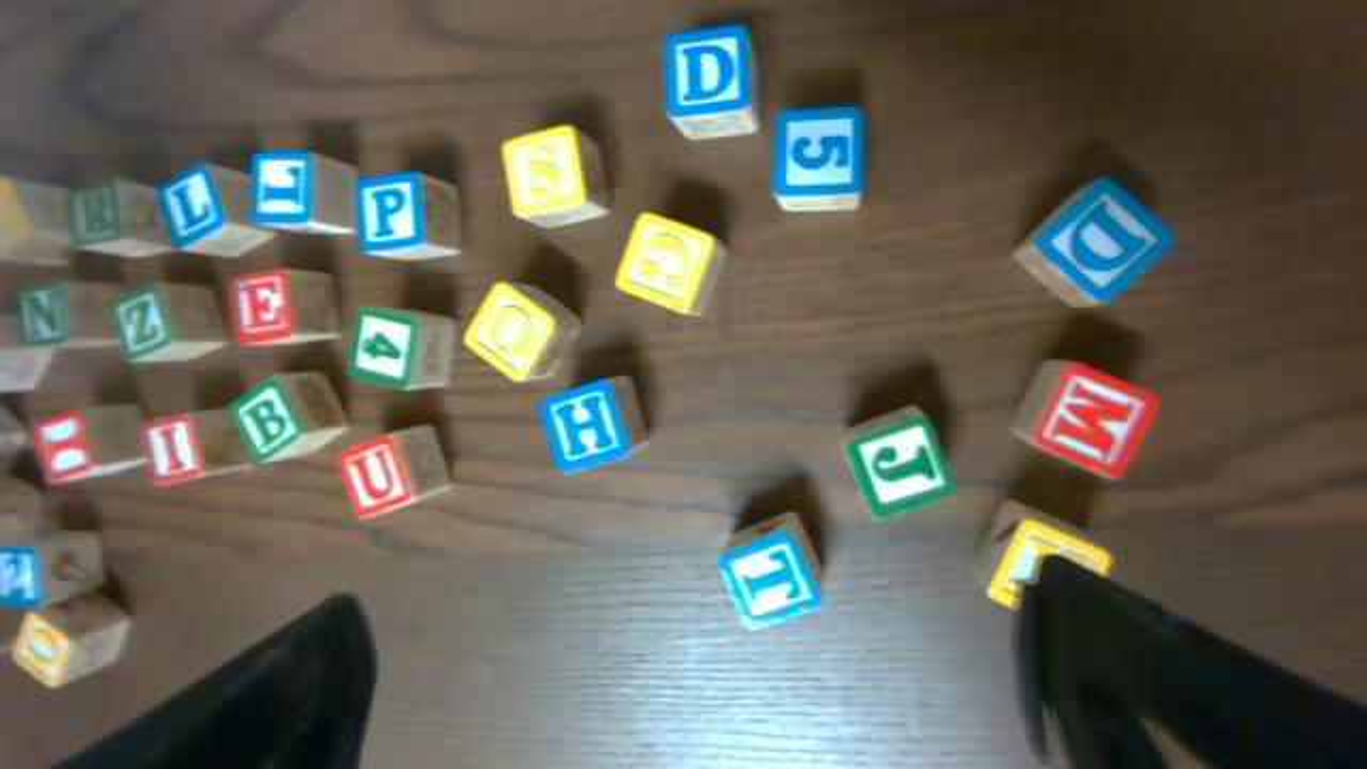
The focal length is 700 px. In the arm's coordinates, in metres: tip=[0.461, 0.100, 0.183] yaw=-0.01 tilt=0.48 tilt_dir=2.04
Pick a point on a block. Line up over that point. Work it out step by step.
Block: pixel (1083, 415)
Spot straight below the gripper: (789, 465)
Offset right in the picture ≈ 0.098 m
Offset up in the picture ≈ 0.023 m
Picture right, in the arm's axes = (cos(yaw), sin(yaw)) = (cos(-0.01), sin(-0.01)) = (1.000, -0.010)
Picture up, in the arm's axes = (-sin(yaw), cos(yaw)) = (0.010, 1.000)
Move = offset right × picture right + offset up × picture up = 0.098 × (1.000, -0.010) + 0.023 × (0.010, 1.000) = (0.098, 0.022) m
Target = tip + move = (0.461, 0.100) + (0.098, 0.022) = (0.559, 0.122) m
Length of the move = √(0.098² + 0.022²) = 0.100 m
Lined up before the move (within 0.02 m)? 0.100 ≥ 0.02, so no
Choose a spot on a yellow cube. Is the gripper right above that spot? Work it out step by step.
Yellow cube: pixel (676, 255)
Spot straight below the gripper: (789, 465)
Offset right in the picture ≈ -0.039 m
Offset up in the picture ≈ 0.080 m
Picture right, in the arm's axes = (cos(yaw), sin(yaw)) = (cos(-0.01), sin(-0.01)) = (1.000, -0.010)
Picture up, in the arm's axes = (-sin(yaw), cos(yaw)) = (0.010, 1.000)
Move = offset right × picture right + offset up × picture up = -0.039 × (1.000, -0.010) + 0.080 × (0.010, 1.000) = (-0.038, 0.080) m
Target = tip + move = (0.461, 0.100) + (-0.038, 0.080) = (0.423, 0.180) m
Length of the move = √((-0.038)² + 0.080²) = 0.089 m
Lined up (within 0.02 m)? 0.089 ≥ 0.02, so no
